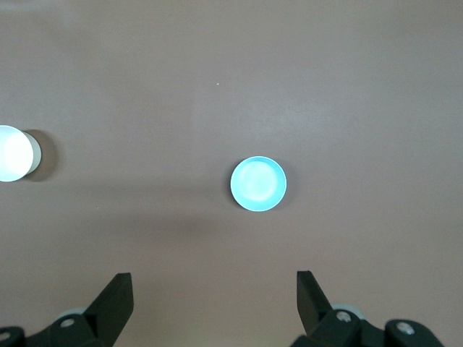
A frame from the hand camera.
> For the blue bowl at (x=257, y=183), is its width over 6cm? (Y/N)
Y.
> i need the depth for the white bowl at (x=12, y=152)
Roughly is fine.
About 61cm.
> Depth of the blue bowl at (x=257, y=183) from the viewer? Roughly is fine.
About 64cm.
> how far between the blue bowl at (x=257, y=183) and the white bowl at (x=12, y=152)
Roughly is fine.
About 55cm.
